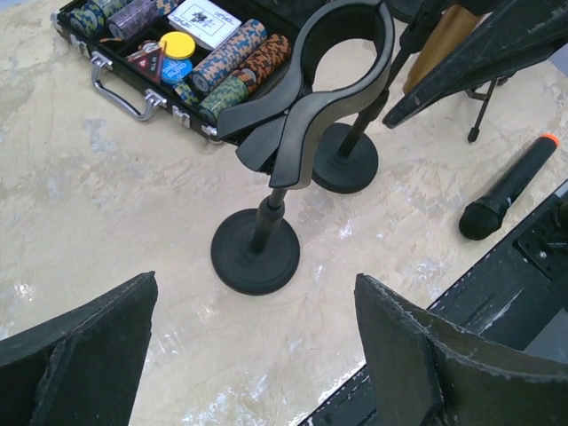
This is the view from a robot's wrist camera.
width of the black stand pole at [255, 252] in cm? Approximately 10.7 centimetres.
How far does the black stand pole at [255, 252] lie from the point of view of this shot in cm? Approximately 46.5 centimetres.
